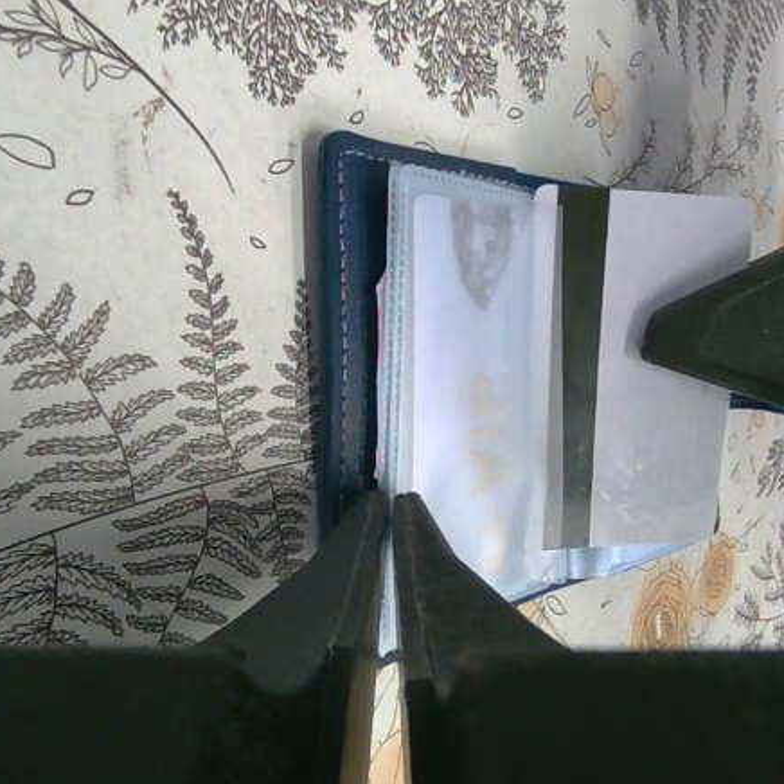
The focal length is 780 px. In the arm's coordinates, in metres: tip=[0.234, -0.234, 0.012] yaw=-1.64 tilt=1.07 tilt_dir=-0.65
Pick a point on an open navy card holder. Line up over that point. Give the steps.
Open navy card holder: pixel (342, 311)
Spot straight below the gripper: (363, 501)
Error right in the picture ≈ -0.010 m
Error up in the picture ≈ 0.036 m
Picture right, in the arm's axes = (cos(yaw), sin(yaw)) = (cos(-1.64), sin(-1.64)) = (-0.069, -0.998)
Picture up, in the arm's axes = (-sin(yaw), cos(yaw)) = (0.998, -0.069)
Move = error right × picture right + error up × picture up = -0.010 × (-0.069, -0.998) + 0.036 × (0.998, -0.069) = (0.037, 0.007) m
Target = tip + move = (0.234, -0.234) + (0.037, 0.007) = (0.271, -0.227) m
Length of the move = √(0.037² + 0.007²) = 0.038 m
Lined up before the move (within 0.02 m)? 0.038 ≥ 0.02, so no
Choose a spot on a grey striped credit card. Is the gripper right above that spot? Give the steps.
Grey striped credit card: pixel (664, 446)
Spot straight below the gripper: (363, 501)
Error right in the picture ≈ 0.081 m
Error up in the picture ≈ 0.007 m
Picture right, in the arm's axes = (cos(yaw), sin(yaw)) = (cos(-1.64), sin(-1.64)) = (-0.069, -0.998)
Picture up, in the arm's axes = (-sin(yaw), cos(yaw)) = (0.998, -0.069)
Move = error right × picture right + error up × picture up = 0.081 × (-0.069, -0.998) + 0.007 × (0.998, -0.069) = (0.001, -0.081) m
Target = tip + move = (0.234, -0.234) + (0.001, -0.081) = (0.235, -0.315) m
Length of the move = √(0.001² + (-0.081)²) = 0.081 m
Lined up (within 0.02 m)? 0.081 ≥ 0.02, so no
